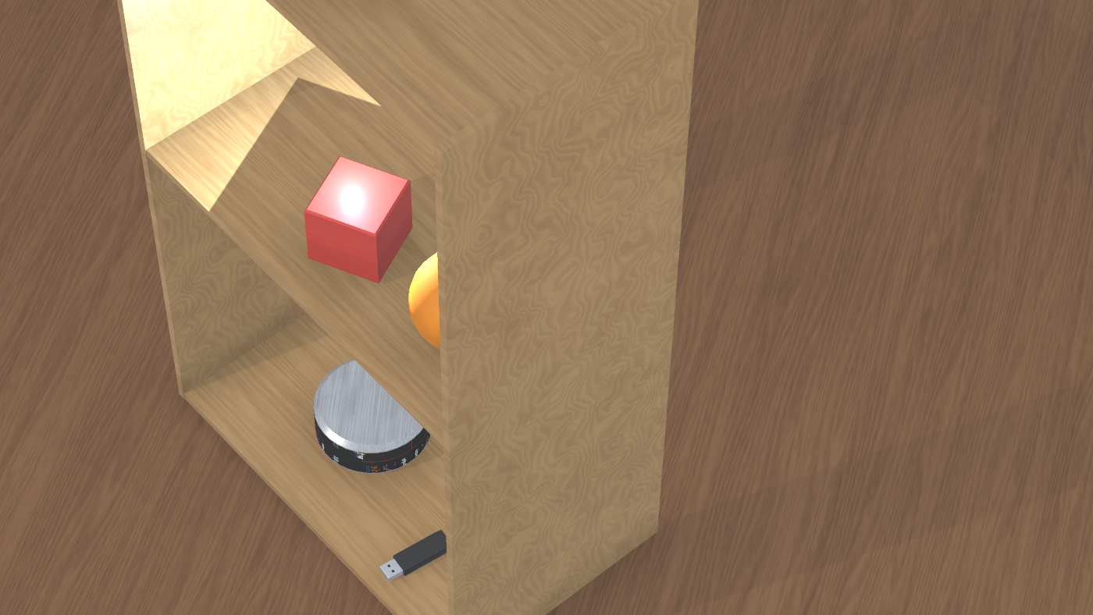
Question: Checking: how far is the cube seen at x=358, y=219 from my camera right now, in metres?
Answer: 1.8 meters.

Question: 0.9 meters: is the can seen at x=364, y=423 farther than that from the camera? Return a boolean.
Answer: True

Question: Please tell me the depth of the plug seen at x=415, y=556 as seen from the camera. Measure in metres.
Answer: 2.0 meters.

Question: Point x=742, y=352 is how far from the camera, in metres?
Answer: 2.1 meters.

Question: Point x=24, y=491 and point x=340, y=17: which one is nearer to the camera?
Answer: Point x=340, y=17.

